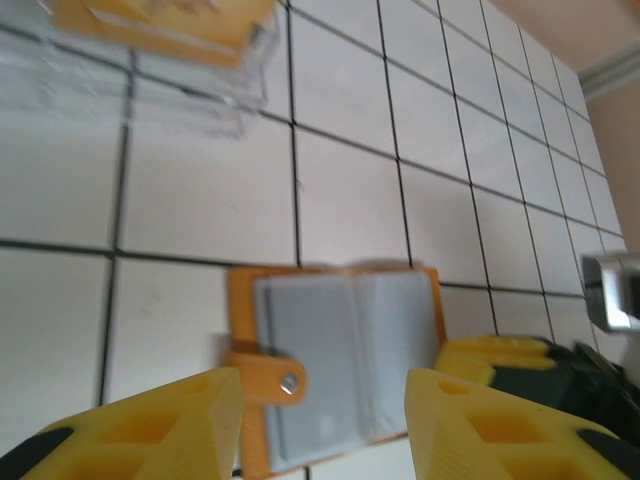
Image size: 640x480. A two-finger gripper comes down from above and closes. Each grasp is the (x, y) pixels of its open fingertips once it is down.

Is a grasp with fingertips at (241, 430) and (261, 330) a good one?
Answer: Yes

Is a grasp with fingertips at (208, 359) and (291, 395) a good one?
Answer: No

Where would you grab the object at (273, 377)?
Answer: [[264, 430], [273, 334]]

